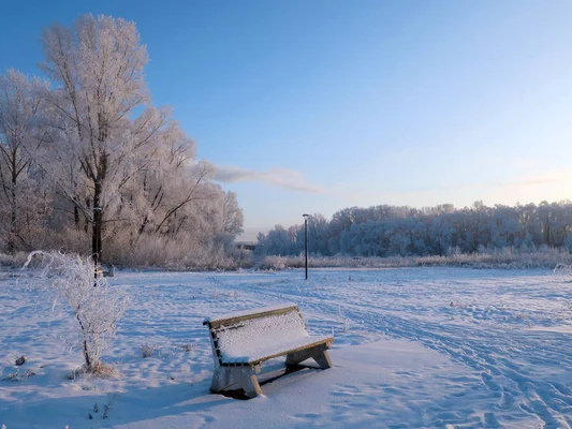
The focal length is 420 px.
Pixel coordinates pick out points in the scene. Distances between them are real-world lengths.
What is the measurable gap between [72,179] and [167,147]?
7.73 metres

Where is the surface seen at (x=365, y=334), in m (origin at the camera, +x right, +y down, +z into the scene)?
(1.53, 2.30, 7.97)

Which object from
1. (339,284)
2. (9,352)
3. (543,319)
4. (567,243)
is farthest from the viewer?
(567,243)

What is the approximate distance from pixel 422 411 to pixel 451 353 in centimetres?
267

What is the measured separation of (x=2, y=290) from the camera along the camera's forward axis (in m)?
14.0

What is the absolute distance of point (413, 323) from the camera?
29.7 ft

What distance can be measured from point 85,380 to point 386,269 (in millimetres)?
25473

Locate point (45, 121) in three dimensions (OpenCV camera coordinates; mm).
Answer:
(-15393, -5943, 27010)

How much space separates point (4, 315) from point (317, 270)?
19847 mm

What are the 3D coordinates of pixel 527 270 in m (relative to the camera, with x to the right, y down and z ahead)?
(15.02, 3.51, 25.63)

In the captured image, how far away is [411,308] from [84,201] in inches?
937

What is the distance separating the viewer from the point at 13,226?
28.5m

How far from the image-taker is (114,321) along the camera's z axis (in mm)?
5210

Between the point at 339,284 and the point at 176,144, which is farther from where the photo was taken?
the point at 176,144

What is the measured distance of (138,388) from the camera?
15.7ft

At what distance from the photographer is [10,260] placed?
2463 cm

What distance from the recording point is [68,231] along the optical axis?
28.9 m

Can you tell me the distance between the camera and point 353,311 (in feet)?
36.0

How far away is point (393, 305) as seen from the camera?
12081 millimetres

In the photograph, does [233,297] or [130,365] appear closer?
[130,365]

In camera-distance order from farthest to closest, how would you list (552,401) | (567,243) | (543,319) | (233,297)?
(567,243) → (233,297) → (543,319) → (552,401)

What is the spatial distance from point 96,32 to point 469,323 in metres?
26.1

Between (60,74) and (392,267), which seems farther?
(392,267)
